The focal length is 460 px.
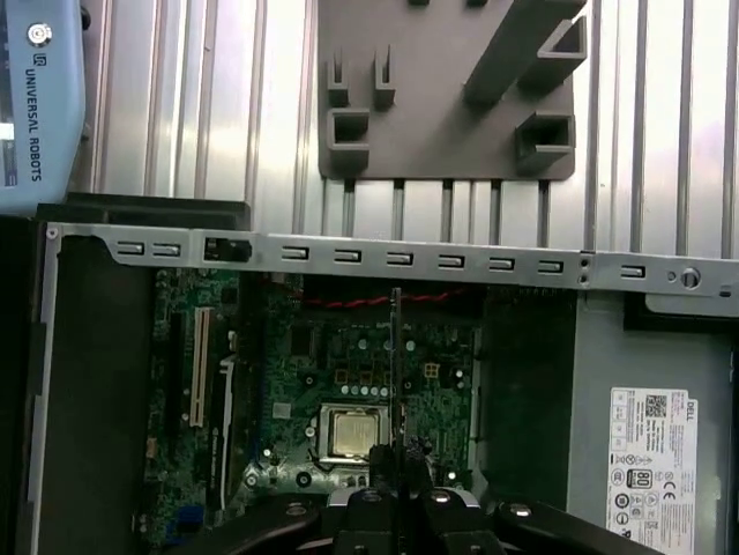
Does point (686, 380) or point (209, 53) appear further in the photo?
point (209, 53)

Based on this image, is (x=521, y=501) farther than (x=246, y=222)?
No

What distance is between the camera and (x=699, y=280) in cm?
20.2

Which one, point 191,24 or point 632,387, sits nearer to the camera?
point 632,387

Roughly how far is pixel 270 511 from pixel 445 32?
1.226 feet

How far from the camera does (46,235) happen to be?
193 millimetres

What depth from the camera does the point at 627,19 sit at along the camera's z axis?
379 millimetres

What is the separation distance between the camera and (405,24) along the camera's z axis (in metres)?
0.364

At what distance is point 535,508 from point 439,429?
24.9 centimetres

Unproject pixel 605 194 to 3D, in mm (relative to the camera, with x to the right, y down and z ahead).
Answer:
(195, -73, 374)

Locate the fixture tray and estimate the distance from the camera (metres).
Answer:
[446,128], 0.365 metres

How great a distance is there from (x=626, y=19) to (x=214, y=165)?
0.362 metres

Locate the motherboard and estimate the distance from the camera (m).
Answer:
(346, 360), 0.349 m

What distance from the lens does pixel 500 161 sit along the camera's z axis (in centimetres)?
36.6

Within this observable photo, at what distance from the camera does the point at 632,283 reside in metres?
0.201

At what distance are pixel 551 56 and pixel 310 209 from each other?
211 mm

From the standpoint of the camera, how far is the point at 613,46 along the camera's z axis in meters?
0.378

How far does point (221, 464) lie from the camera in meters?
0.274

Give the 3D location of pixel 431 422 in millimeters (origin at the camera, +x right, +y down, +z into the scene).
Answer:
(49, 107, 351)

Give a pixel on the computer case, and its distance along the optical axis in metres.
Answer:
(382, 256), 0.194 metres
